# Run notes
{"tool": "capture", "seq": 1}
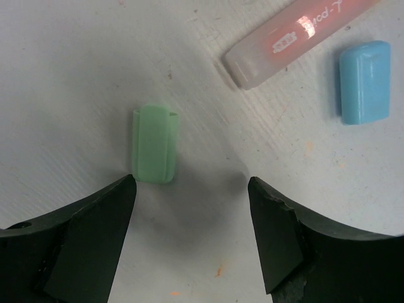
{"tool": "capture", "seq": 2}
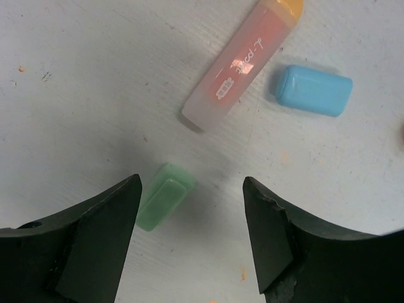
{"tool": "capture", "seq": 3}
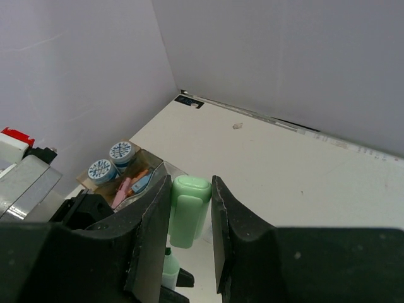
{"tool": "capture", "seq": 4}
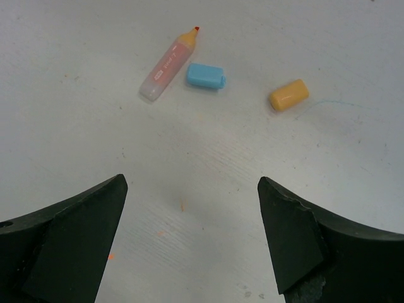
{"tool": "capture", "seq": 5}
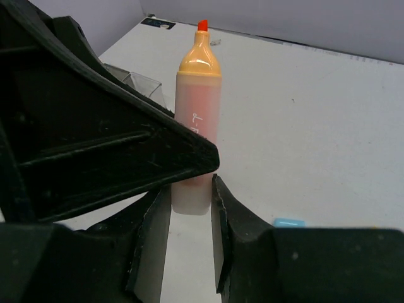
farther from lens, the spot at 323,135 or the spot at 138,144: the spot at 323,135
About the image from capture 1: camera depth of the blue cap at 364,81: 4.9 in
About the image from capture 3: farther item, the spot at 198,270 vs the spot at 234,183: the spot at 234,183
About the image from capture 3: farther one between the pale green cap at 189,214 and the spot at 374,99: the spot at 374,99
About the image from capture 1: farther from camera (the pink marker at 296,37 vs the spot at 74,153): the spot at 74,153
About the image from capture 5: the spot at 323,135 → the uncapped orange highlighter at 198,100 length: 14.6 in
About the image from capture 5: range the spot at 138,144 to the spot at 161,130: 0.5 in
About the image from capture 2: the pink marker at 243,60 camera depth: 5.3 in
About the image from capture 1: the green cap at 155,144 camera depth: 5.4 in
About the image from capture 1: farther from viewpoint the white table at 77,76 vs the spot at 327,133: the spot at 327,133
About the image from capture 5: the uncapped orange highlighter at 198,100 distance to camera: 4.9 in
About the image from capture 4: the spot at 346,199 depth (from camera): 10.9 in
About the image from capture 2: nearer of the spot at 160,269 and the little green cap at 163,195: the little green cap at 163,195
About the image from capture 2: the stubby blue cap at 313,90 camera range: 5.4 in
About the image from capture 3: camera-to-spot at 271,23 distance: 21.4 in
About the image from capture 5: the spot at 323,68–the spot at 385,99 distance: 5.3 in
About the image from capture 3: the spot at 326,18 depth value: 18.7 in
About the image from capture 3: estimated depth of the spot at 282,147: 25.2 in
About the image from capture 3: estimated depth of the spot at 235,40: 24.8 in
